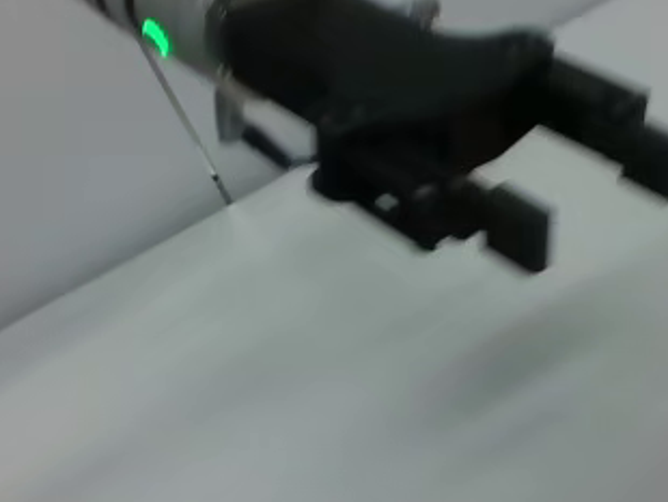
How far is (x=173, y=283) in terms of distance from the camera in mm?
817

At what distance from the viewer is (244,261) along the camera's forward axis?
0.796 m

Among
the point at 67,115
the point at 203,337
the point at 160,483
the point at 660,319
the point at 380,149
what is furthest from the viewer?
the point at 67,115

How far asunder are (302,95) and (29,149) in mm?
483

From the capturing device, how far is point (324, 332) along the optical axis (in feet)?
2.196

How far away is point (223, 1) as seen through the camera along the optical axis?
42.7 cm

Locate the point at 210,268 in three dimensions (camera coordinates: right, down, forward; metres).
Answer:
(-0.076, 0.011, 0.811)

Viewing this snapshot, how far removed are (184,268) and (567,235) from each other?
11.11 inches

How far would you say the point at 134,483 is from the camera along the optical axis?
61.8 centimetres

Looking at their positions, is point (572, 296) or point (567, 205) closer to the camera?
point (572, 296)

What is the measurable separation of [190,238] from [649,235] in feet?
1.175

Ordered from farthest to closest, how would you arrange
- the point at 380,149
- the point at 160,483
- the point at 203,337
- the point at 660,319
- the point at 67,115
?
the point at 67,115, the point at 203,337, the point at 160,483, the point at 660,319, the point at 380,149

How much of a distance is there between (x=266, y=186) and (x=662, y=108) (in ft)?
0.965

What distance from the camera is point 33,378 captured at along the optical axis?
78.2 cm

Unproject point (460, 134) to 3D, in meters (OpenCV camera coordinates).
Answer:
(0.038, -0.035, 0.389)

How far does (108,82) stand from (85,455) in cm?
28.2

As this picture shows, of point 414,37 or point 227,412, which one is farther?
point 227,412

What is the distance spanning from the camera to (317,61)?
403mm

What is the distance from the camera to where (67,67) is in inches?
33.19

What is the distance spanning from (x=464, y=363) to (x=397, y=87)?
0.220 meters

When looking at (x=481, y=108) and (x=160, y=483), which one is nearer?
(x=481, y=108)

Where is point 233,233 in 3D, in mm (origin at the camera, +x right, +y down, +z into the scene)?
(-64, -11, 847)

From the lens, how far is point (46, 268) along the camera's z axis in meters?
0.880
